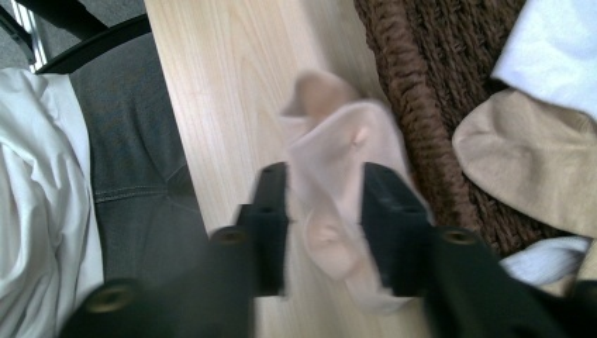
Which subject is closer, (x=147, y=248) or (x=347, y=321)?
(x=347, y=321)

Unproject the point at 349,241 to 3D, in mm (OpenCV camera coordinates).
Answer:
(35, 49, 207)

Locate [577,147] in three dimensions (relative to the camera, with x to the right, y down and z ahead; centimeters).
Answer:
(15.4, -1.2, 16.7)

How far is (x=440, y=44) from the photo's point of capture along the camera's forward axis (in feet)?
0.642

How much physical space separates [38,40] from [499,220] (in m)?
1.882

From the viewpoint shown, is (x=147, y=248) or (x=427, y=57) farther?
(x=147, y=248)

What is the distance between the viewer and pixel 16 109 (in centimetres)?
32.5

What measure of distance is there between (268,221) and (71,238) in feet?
1.118

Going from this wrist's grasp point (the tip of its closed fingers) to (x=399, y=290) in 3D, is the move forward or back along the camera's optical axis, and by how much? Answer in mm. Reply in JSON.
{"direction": "back", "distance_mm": 32}

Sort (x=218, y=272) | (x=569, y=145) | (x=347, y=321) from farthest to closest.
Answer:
(x=347, y=321) > (x=569, y=145) > (x=218, y=272)

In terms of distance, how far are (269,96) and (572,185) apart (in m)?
0.194

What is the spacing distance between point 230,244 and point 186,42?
8.94 inches

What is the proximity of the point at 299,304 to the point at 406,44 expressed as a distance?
189mm

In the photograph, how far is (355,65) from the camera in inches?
8.40

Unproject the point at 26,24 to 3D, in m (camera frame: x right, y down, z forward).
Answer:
(-1.257, -0.666, 1.410)

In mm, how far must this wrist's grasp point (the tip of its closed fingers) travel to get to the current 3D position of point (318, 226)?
108

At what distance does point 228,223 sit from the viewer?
235 mm

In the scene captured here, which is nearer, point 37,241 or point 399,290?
point 399,290

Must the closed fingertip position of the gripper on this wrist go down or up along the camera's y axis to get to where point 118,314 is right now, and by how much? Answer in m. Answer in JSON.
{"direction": "down", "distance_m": 0.019}

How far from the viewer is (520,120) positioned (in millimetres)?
174

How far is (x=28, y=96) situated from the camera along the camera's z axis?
0.336 meters

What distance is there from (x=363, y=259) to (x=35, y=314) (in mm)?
338

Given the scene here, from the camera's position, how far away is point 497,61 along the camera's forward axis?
0.187 m

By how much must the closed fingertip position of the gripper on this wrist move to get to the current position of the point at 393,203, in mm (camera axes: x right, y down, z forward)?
(16, 3, -31)

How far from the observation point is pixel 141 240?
346 mm

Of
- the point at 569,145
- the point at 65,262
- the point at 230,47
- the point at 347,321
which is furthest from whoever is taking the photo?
the point at 65,262

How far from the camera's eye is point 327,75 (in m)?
0.209
